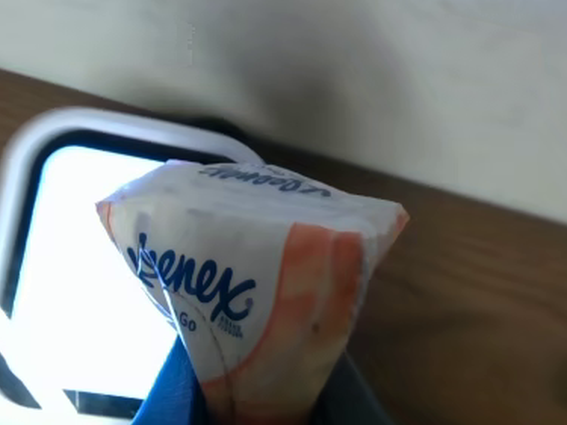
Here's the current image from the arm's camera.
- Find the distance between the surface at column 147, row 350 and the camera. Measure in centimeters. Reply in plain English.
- About 15 cm from the camera.
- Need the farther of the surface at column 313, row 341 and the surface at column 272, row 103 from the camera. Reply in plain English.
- The surface at column 272, row 103, by depth.
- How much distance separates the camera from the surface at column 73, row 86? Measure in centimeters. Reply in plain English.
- 23 cm, roughly.
